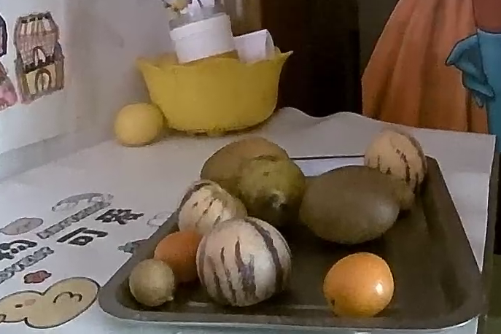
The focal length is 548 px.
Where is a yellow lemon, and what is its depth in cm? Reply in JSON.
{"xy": [139, 123], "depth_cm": 68.5}
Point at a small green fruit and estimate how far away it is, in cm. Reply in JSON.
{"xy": [153, 281], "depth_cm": 29.8}
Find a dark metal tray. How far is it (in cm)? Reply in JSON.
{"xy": [444, 269], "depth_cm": 30.7}
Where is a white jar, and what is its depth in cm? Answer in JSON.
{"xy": [203, 39], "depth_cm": 69.1}
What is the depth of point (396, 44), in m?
0.933
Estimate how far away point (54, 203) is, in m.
0.495
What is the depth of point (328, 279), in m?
0.274
